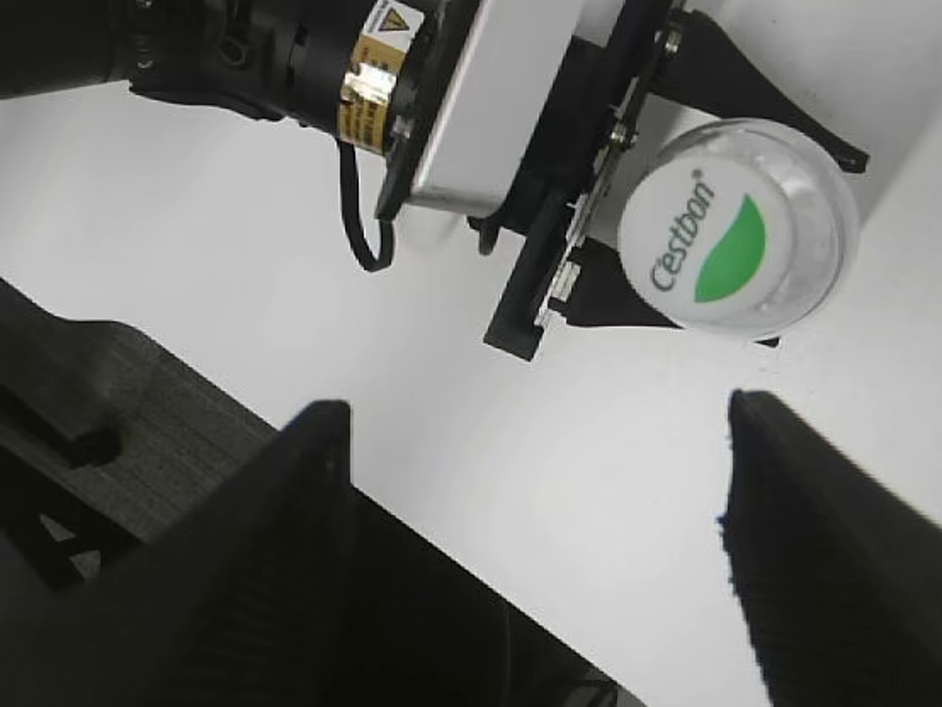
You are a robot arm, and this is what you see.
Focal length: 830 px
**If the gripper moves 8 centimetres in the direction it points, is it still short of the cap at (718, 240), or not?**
no

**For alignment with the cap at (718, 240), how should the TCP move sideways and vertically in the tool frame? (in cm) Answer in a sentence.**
Aligning the claw with the cap at (718, 240) in the gripper's frame takes 3.2 centimetres to the right and 2.1 centimetres up.

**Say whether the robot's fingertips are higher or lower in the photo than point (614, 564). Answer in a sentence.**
In the photo, the robot's fingertips appear higher than point (614, 564).

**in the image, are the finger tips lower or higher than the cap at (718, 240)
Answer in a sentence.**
In the image, the finger tips appear lower than the cap at (718, 240).

